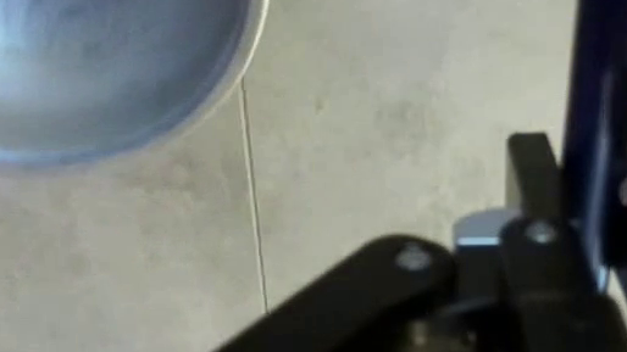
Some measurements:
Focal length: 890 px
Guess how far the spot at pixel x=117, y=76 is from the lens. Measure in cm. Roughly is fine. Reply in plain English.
The camera sees the spot at pixel x=117, y=76 at a depth of 32 cm.
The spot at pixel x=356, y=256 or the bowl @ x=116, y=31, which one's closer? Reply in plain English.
Between the bowl @ x=116, y=31 and the spot at pixel x=356, y=256, the one that comes first in depth is the spot at pixel x=356, y=256.
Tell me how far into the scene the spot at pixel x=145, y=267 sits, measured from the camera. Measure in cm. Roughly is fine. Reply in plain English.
The spot at pixel x=145, y=267 has a depth from the camera of 48 cm.
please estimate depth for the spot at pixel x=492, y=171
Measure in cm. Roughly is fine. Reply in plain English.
The distance from the camera to the spot at pixel x=492, y=171 is 38 cm.
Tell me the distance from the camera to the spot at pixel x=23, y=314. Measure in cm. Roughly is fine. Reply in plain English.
The camera is separated from the spot at pixel x=23, y=314 by 53 cm.
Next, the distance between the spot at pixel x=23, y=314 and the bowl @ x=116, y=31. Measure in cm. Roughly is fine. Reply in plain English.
The Euclidean distance from the spot at pixel x=23, y=314 to the bowl @ x=116, y=31 measures 26 cm.
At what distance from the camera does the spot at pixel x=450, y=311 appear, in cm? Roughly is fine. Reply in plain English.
The estimated depth of the spot at pixel x=450, y=311 from the camera is 12 cm.
